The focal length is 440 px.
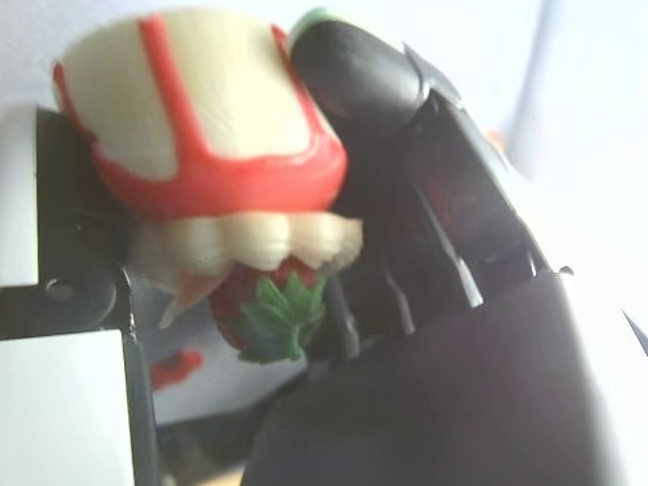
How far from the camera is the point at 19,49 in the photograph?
16.4 centimetres

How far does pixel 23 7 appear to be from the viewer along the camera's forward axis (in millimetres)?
155

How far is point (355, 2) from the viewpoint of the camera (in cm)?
22.9

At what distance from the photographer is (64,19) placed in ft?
0.539
